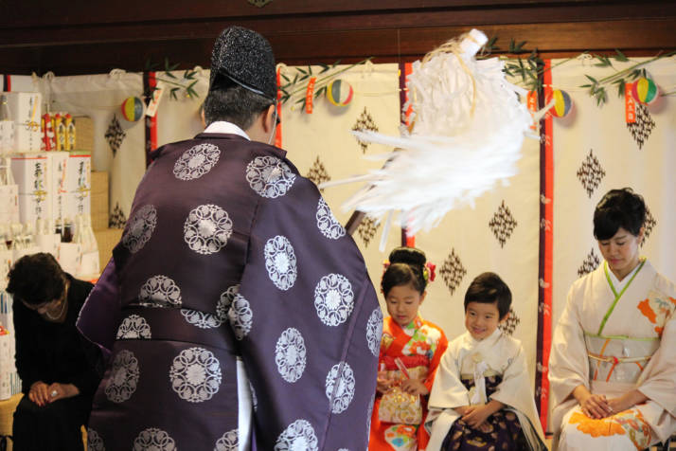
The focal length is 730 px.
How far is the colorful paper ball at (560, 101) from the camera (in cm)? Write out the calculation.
Opposite edges: (558, 89), (558, 117)
True span ~ 19.6 cm
Span in pixels = 117 - 89 = 28 px
Distance = focal length * true span / span in pixels = 730 * 19.6 / 28 = 511.0 cm
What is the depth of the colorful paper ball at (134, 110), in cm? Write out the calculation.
Opposite edges: (133, 96), (133, 122)
True span ~ 19.6 cm
Span in pixels = 122 - 96 = 26 px
Distance = focal length * true span / span in pixels = 730 * 19.6 / 26 = 550.3 cm
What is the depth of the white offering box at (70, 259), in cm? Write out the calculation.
Opposite edges: (72, 242), (72, 275)
True span ~ 21.9 cm
Span in pixels = 275 - 242 = 33 px
Distance = focal length * true span / span in pixels = 730 * 21.9 / 33 = 484.5 cm
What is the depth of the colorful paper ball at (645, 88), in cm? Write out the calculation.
Opposite edges: (645, 77), (645, 104)
True span ~ 18.1 cm
Span in pixels = 104 - 77 = 27 px
Distance = focal length * true span / span in pixels = 730 * 18.1 / 27 = 489.4 cm
